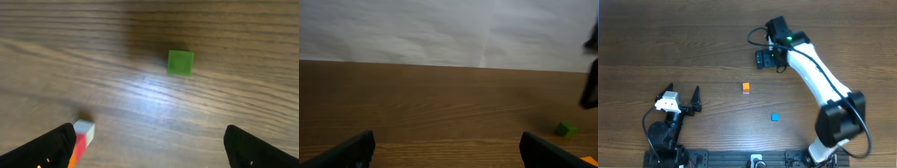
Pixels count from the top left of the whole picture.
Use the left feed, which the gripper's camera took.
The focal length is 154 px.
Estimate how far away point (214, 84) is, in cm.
19.5
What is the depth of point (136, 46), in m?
0.193
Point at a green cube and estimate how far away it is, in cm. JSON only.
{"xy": [180, 62], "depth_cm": 16.7}
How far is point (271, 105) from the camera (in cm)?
19.5
